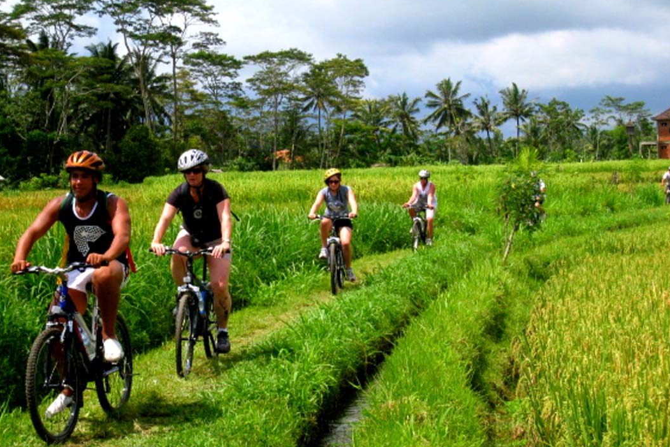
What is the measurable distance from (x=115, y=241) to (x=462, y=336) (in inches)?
147

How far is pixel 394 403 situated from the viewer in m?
5.14

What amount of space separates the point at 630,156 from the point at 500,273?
208ft

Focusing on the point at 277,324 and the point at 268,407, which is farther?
the point at 277,324

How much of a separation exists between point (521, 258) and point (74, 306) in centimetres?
953

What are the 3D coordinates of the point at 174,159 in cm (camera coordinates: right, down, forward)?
(-1078, -432, 4689)

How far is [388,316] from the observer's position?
786 cm

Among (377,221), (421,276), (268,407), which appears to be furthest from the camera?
(377,221)

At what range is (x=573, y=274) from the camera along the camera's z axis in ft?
32.4

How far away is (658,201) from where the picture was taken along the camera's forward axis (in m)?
25.0

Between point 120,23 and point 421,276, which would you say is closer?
point 421,276

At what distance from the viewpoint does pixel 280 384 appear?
540 cm

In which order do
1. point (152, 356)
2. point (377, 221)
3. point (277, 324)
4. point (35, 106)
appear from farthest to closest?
point (35, 106) → point (377, 221) → point (277, 324) → point (152, 356)

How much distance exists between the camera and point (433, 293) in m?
9.46

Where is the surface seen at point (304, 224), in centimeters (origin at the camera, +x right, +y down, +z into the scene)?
(-52, 1, 1202)

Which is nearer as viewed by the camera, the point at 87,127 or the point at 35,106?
the point at 35,106

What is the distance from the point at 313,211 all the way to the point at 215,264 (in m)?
3.22

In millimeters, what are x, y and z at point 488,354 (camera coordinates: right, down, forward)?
(1518, 1298, 6995)

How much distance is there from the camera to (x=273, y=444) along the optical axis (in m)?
4.62

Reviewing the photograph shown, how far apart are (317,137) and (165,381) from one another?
5664 cm

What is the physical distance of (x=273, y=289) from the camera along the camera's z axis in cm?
949

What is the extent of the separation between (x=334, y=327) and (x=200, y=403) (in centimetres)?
195

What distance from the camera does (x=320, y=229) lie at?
946cm
